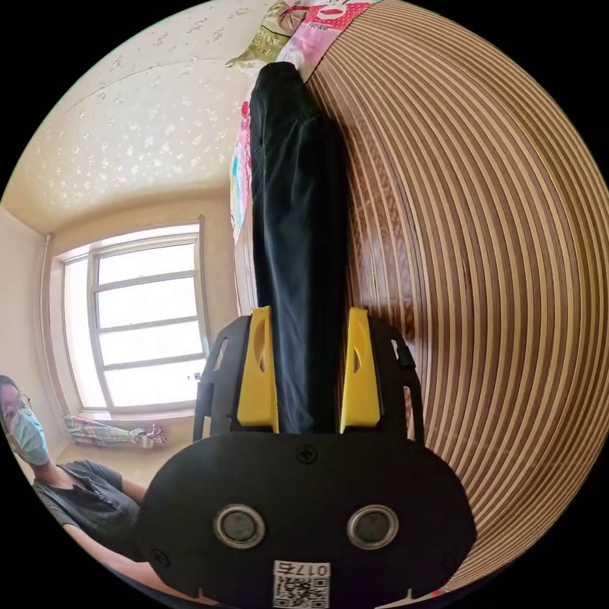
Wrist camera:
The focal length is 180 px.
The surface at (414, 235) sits 8.0 centimetres from the camera.
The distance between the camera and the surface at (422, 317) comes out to 8.4 centimetres.
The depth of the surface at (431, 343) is 7.9 centimetres.
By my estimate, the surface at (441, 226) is 6.6 centimetres from the camera.
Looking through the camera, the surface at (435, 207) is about 6.6 centimetres away.
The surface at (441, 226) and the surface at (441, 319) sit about 4.4 centimetres from each other.
